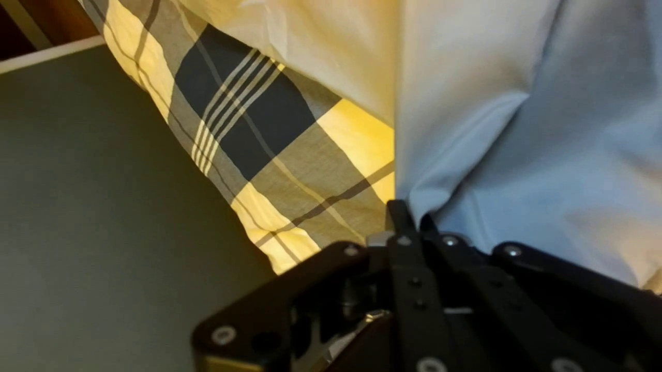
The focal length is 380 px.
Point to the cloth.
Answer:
(578, 154)

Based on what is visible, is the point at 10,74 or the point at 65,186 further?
the point at 10,74

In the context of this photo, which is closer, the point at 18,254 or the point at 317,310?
the point at 317,310

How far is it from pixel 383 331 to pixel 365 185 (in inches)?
12.09

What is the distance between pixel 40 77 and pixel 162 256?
64.0 cm

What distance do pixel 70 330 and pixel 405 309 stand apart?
97.2 cm

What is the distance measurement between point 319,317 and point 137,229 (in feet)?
3.207

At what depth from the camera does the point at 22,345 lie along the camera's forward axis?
774 millimetres

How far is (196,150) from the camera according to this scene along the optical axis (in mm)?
579

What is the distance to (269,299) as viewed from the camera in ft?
0.318

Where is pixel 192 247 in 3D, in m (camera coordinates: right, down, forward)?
(-0.362, 0.155, 0.978)

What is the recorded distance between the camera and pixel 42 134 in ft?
3.270

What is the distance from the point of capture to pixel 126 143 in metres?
1.058

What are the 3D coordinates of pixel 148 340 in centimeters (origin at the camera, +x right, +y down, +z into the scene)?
(-41.4, 34.4, 85.0)

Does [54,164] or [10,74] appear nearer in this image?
[54,164]

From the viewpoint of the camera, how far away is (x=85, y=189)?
0.965 meters

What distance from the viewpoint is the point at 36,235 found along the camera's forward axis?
88.0cm

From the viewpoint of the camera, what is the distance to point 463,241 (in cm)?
12.8
